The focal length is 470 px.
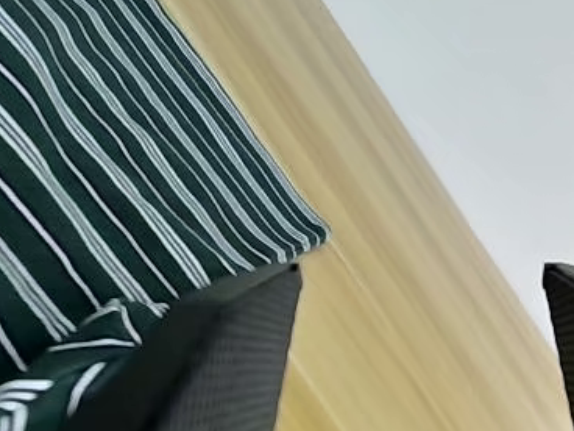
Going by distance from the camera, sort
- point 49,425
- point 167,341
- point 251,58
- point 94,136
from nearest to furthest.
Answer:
point 167,341 < point 49,425 < point 94,136 < point 251,58

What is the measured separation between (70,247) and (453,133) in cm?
48.5

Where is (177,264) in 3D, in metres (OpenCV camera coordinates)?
(-0.052, 0.024, 0.243)

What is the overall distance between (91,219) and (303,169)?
20.3 centimetres

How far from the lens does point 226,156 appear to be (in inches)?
13.17

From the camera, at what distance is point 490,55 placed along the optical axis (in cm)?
53.7

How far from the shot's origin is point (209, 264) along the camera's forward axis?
26.0cm

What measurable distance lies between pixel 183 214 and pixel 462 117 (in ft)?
1.374

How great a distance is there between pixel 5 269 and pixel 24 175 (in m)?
0.044

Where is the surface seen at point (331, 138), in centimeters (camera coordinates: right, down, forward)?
(4.4, -7.6, 46.9)

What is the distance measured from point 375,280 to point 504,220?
11.53 inches

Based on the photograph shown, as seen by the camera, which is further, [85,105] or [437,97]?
[437,97]

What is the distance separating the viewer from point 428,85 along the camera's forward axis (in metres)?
0.576

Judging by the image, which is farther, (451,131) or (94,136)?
(451,131)

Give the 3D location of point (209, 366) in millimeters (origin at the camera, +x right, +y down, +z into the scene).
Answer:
(-10, 20, 66)

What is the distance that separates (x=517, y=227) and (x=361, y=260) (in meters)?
0.304

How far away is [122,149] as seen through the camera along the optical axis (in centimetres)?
26.8

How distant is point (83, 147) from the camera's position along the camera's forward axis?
0.246 metres

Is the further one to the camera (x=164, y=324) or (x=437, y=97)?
(x=437, y=97)

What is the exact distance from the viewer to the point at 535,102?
0.527 metres

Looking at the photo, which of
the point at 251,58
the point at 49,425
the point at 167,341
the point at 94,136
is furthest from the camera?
the point at 251,58

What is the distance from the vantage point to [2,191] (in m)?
0.200

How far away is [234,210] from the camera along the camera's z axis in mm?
308
